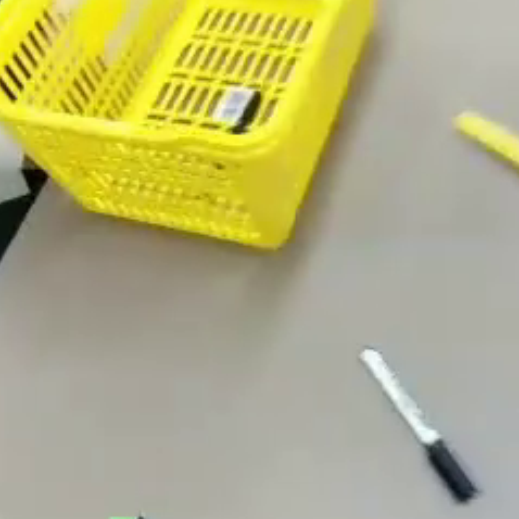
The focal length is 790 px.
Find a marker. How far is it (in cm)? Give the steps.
Location: (418, 428)
Endpoints: (367, 348), (470, 501)
Size in the image = √((470 - 367)² + (501 - 348)²) = 184 px
Real size ≈ 13.8 cm
Distance from the camera = focal length × real size / size in the image = 790 × 13.8 / 184 = 59.2 cm
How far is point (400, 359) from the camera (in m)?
0.59
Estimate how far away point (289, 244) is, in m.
0.64
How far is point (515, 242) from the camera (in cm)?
62.7
